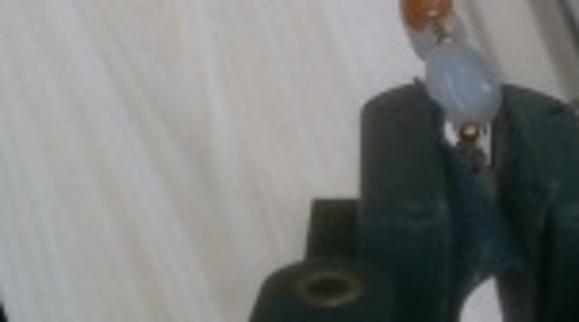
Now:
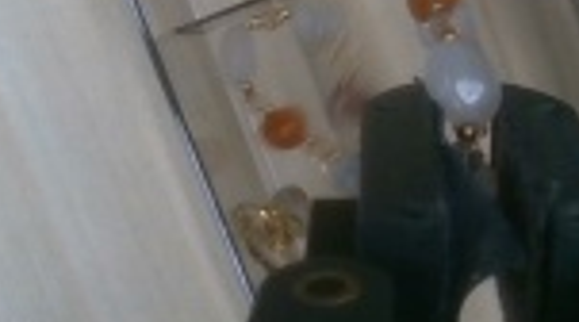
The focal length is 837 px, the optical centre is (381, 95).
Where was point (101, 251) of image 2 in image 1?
[363, 51]
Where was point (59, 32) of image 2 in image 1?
out of view
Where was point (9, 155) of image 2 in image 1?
out of view
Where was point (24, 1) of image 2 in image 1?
out of view
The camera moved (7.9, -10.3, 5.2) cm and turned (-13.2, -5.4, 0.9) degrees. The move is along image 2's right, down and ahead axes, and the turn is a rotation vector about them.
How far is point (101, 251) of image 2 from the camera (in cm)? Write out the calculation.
In image 1: (363, 51)
Lens distortion: small
Without the rotation = (363, 51) rotated by (13.2, 5.4, -0.9) degrees = (441, -149)
Shift in y = -149 - 251 = -400 px
Pixels from centre = -149 - 95 = -244 px
Depth = (focal length * move down - pixels from centre * move ahead) / shift = (837 * (-10.3) - (-244) * 5.2) / (-400) = (-8621.1 - (-1268.8)) / (-400) = -7352.3 / (-400) = 18.4 cm
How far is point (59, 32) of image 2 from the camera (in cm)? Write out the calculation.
In image 1: out of view, so can't triangulate
Depth by eye: about 18.0 cm
